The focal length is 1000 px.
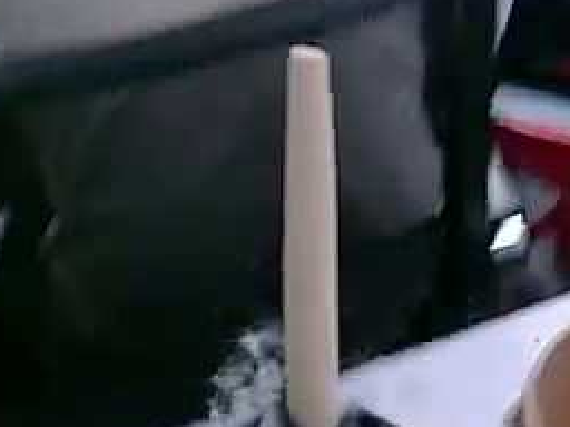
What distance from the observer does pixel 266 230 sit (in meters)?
0.769

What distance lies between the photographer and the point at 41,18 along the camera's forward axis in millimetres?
676

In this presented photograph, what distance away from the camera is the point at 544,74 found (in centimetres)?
152.0

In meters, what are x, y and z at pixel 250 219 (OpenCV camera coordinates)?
(-0.026, 0.004, 0.760)

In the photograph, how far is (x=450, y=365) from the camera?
572 millimetres

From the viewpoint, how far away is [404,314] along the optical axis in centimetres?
87.3

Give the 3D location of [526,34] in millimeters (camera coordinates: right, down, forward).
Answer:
(375, -279, 1545)

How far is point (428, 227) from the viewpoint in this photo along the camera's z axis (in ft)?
2.756

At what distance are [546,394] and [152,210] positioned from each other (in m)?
0.514

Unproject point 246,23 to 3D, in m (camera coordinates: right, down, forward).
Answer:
(-0.023, -0.112, 0.600)

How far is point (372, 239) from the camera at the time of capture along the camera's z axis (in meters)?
0.819

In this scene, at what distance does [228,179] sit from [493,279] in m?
0.275

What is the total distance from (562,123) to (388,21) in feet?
2.775

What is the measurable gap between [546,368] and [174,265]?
544 mm

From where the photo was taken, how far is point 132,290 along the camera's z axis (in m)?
0.814

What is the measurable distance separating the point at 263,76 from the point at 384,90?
0.088 metres

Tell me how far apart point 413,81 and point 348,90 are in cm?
5.1

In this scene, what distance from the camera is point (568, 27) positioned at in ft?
4.908
